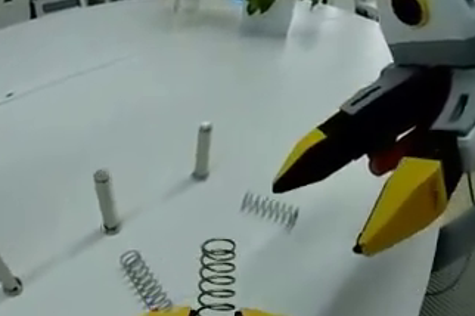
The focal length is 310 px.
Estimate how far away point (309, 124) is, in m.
0.417
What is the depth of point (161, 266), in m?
0.224
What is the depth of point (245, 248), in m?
0.246
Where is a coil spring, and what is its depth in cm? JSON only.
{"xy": [263, 205], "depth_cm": 28.5}
